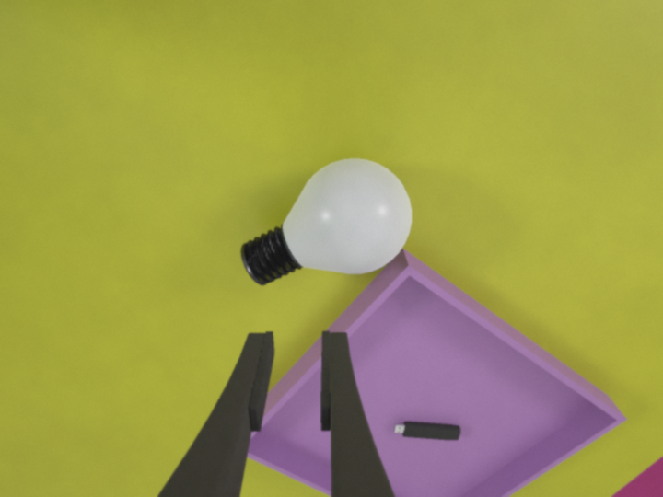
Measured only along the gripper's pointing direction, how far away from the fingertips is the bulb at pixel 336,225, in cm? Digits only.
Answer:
6.1
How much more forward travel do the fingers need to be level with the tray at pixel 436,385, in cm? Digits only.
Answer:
11.5
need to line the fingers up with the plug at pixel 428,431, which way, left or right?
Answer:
right
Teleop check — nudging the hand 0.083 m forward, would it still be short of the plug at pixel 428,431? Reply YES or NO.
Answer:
YES
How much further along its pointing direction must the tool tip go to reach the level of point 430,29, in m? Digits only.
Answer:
0.113
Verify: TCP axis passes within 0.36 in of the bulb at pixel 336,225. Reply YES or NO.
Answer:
NO
